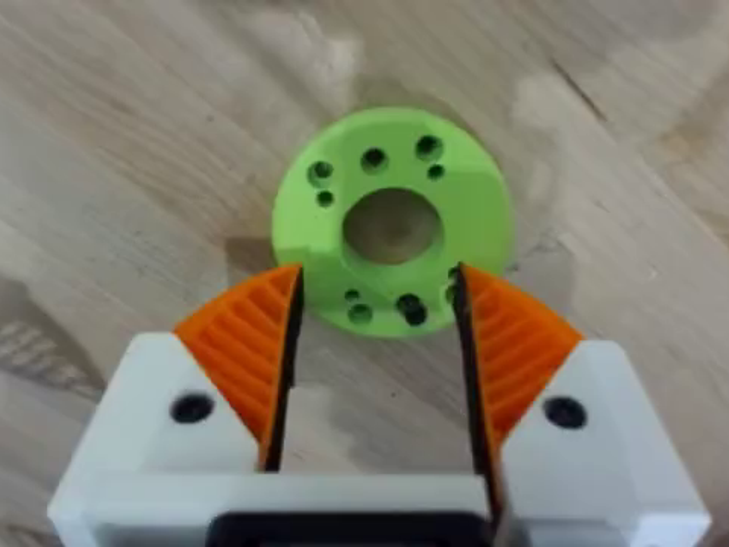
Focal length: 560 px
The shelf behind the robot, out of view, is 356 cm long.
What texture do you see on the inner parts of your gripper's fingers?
Parallel ribs
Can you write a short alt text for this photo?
A gripper with orange ribbed fingers reaches toward a round green part on a wooden surface.
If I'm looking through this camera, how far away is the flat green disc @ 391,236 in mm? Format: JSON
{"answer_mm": 219}
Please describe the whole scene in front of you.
A bright green ring-shaped piece with a large central hole and several smaller holes lies on a light wooden surface. My two white and orange gripper fingers are open and extend toward it from the bottom of the view. The picture is a little blurry, and there are soft shadows on the wood.
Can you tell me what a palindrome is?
A palindrome is a word or phrase that reads the same forwards and backwards, such as 'level'.
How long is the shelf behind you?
356 cm
